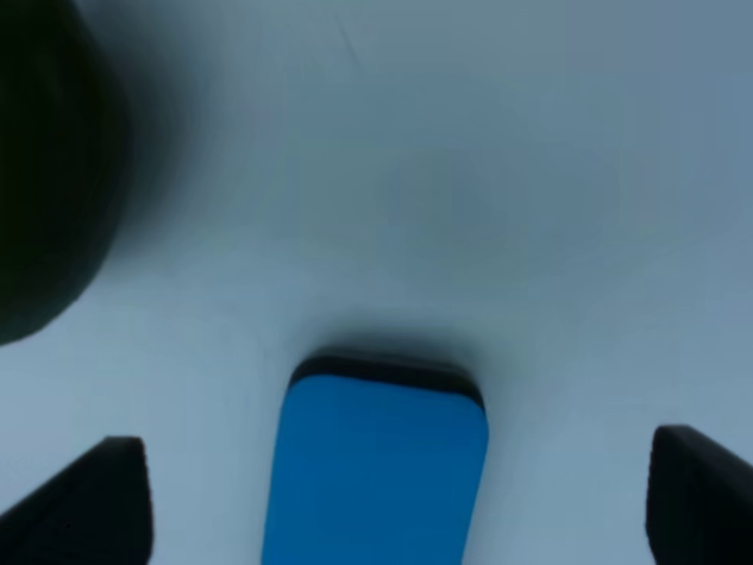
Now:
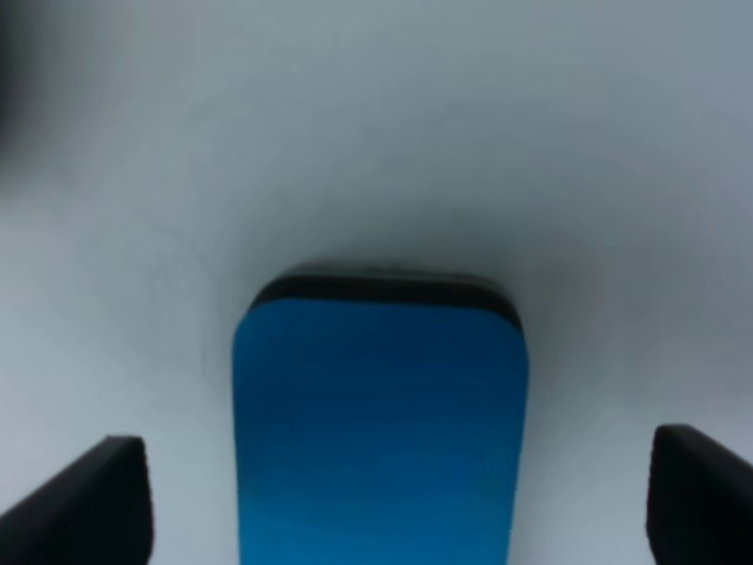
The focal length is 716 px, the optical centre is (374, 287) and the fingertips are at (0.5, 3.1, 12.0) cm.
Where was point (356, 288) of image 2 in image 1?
[369, 369]
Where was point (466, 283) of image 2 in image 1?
[449, 372]
